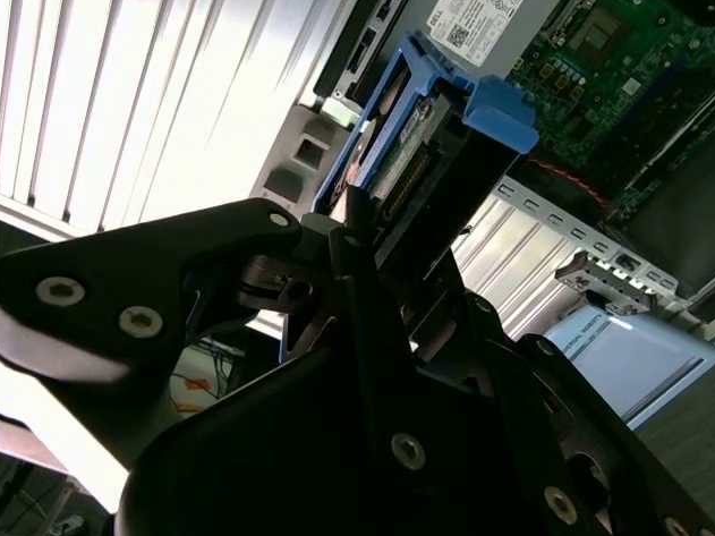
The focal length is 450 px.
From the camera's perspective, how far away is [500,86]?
0.119m

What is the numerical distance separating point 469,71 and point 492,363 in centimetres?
23.4

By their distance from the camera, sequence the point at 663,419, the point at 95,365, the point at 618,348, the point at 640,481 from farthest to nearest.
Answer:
the point at 663,419 > the point at 618,348 > the point at 640,481 > the point at 95,365

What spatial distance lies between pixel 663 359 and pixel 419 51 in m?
0.610

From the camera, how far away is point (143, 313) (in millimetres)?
71

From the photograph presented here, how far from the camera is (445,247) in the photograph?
0.133 meters

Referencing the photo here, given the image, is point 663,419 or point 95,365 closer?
point 95,365

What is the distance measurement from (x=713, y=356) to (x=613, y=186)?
34.9 centimetres

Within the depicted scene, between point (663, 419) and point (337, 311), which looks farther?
point (663, 419)

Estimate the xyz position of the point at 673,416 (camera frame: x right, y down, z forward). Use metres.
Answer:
(1.435, 0.674, 2.018)

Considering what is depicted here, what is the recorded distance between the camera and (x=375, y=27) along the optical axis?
0.841 feet

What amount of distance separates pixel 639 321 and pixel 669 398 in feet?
0.593

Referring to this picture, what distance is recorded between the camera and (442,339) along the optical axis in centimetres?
12.2

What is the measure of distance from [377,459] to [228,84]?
1.451 feet

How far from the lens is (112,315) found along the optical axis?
6.8 centimetres

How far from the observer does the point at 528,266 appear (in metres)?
0.534

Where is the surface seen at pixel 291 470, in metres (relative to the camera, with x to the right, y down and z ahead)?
(-0.009, 0.028, 0.063)

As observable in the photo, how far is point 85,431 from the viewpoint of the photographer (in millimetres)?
63

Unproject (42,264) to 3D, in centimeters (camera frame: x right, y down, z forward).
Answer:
(-5.0, -0.1, 7.0)

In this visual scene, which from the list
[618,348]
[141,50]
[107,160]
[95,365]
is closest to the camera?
[95,365]

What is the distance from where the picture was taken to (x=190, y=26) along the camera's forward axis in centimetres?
40.6

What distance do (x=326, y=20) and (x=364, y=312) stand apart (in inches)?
15.31

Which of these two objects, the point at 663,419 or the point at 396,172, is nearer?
the point at 396,172
